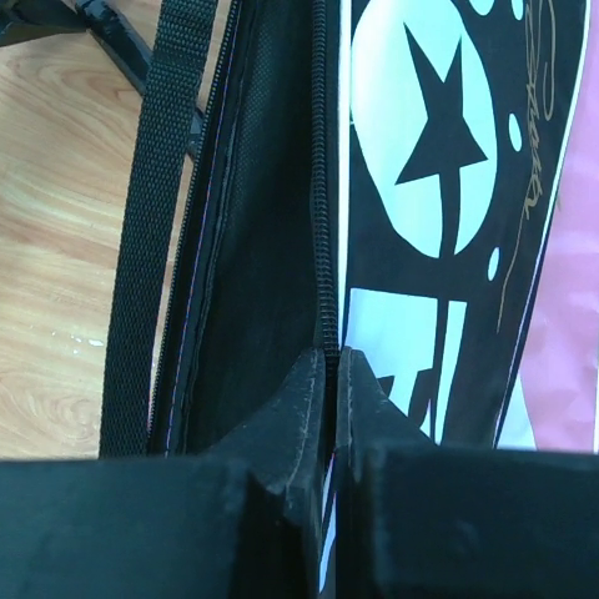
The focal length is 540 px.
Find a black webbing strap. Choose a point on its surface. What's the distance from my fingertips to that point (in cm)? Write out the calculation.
Where the fingertips would meet: at (308, 361), depth ≈ 14.9 cm
Black webbing strap: at (186, 55), depth ≈ 14.0 cm
Forward = object depth - fingertip depth = 14.0 - 14.9 = -0.9 cm
Right of the fingertips ≈ -3.2 cm
Down from the fingertips ≈ -8.1 cm
Straight-line distance = √(forward² + right² + down²) = √((-0.9)² + (-3.2)² + (-8.1)²) = 8.8 cm
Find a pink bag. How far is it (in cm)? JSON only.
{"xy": [558, 411], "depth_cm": 31.1}
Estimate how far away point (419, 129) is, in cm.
18.8
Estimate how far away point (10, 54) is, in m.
0.363
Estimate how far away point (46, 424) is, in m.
0.324
